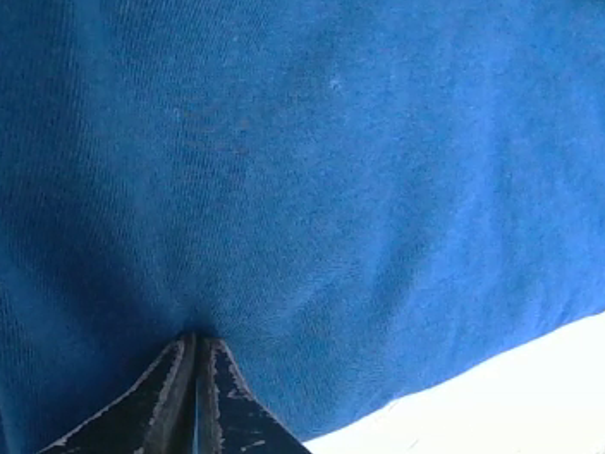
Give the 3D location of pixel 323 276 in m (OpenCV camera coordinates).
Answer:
(0.005, 0.012, 0.167)

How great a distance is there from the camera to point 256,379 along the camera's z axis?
16.0 centimetres

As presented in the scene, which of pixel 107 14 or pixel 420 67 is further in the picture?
pixel 420 67

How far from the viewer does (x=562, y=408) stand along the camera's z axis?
34.5cm

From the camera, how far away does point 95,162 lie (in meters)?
0.12

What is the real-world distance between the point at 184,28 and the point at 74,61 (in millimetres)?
25

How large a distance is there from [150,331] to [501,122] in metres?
0.12

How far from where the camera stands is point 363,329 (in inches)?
7.13

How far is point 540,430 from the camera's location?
0.33 m

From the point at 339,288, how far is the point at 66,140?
0.269ft

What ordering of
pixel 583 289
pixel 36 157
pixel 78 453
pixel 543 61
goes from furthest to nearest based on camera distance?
pixel 583 289
pixel 543 61
pixel 36 157
pixel 78 453

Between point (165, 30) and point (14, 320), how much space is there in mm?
61

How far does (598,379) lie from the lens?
371mm

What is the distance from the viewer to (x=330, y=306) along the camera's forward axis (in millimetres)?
172

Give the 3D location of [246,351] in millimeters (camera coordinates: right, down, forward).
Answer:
(-13, 29, 157)

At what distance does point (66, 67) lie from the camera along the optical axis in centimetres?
11.2

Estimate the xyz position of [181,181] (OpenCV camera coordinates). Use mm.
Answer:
(-25, -9, 137)

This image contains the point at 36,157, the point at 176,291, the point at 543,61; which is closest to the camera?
the point at 36,157

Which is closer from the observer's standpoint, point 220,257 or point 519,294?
point 220,257

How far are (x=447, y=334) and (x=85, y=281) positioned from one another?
0.12m

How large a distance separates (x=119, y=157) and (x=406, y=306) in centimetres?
9.9

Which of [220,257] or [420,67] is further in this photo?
[420,67]

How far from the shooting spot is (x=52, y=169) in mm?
114
